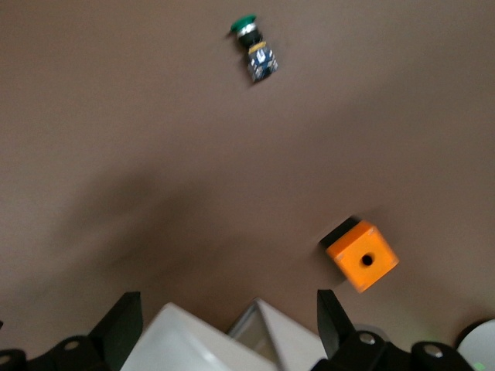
Tool tip moves 20 centimetres along its heading. Still short of the green cap afterwards? Write 1 for yes and 0 for no.
1
Which way must you shift to be aligned with the green cap: left or right?
Right, as far as I can tell.
In the wrist camera's image, what's the vertical gap between the green cap and the gripper's pointing direction? Give it in cm. A rough figure will do.
Around 25 centimetres up, I think.
